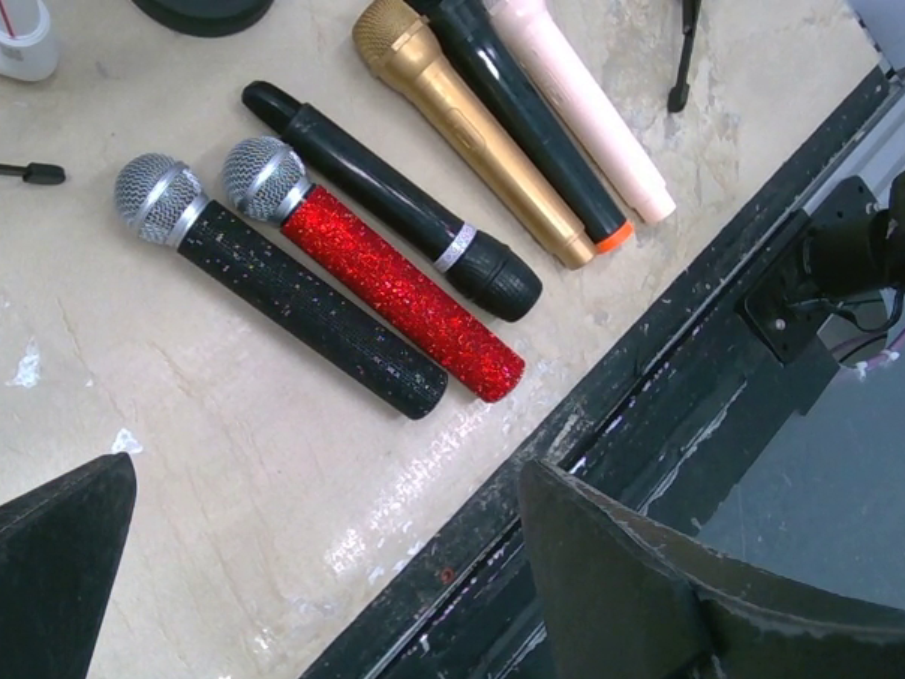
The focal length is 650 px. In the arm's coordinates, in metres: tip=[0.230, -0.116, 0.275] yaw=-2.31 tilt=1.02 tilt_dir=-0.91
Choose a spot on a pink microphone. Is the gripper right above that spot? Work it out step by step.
Pink microphone: at (532, 36)
Spot straight below the gripper: (224, 465)
Gap right in the picture ~ 0.201 m
Gap up in the picture ~ 0.306 m
Picture right, in the arm's axes = (cos(yaw), sin(yaw)) = (cos(-2.31), sin(-2.31)) = (-0.674, -0.739)
Picture up, in the arm's axes = (-sin(yaw), cos(yaw)) = (0.739, -0.674)
Move = gap right * picture right + gap up * picture up = 0.201 * (-0.674, -0.739) + 0.306 * (0.739, -0.674) = (0.091, -0.355) m
Goal = tip + move = (0.230, -0.116) + (0.091, -0.355) = (0.321, -0.471) m
Length of the move = sqrt(0.091**2 + (-0.355)**2) = 0.366 m
Lined up (within 0.02 m)? 0.366 >= 0.02, so no
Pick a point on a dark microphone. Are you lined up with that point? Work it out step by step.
Dark microphone: at (483, 269)
Spot straight below the gripper: (224, 465)
Gap right in the picture ~ 0.160 m
Gap up in the picture ~ 0.130 m
Picture right, in the arm's axes = (cos(yaw), sin(yaw)) = (cos(-2.31), sin(-2.31)) = (-0.674, -0.739)
Picture up, in the arm's axes = (-sin(yaw), cos(yaw)) = (0.739, -0.674)
Move = gap right * picture right + gap up * picture up = 0.160 * (-0.674, -0.739) + 0.130 * (0.739, -0.674) = (-0.012, -0.206) m
Goal = tip + move = (0.230, -0.116) + (-0.012, -0.206) = (0.218, -0.322) m
Length of the move = sqrt((-0.012)**2 + (-0.206)**2) = 0.206 m
Lined up (within 0.02 m)? 0.206 >= 0.02, so no
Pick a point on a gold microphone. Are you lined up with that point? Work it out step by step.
Gold microphone: at (394, 41)
Spot straight below the gripper: (224, 465)
Gap right in the picture ~ 0.094 m
Gap up in the picture ~ 0.275 m
Picture right, in the arm's axes = (cos(yaw), sin(yaw)) = (cos(-2.31), sin(-2.31)) = (-0.674, -0.739)
Picture up, in the arm's axes = (-sin(yaw), cos(yaw)) = (0.739, -0.674)
Move = gap right * picture right + gap up * picture up = 0.094 * (-0.674, -0.739) + 0.275 * (0.739, -0.674) = (0.140, -0.255) m
Goal = tip + move = (0.230, -0.116) + (0.140, -0.255) = (0.370, -0.371) m
Length of the move = sqrt(0.140**2 + (-0.255)**2) = 0.291 m
Lined up (within 0.02 m)? 0.291 >= 0.02, so no
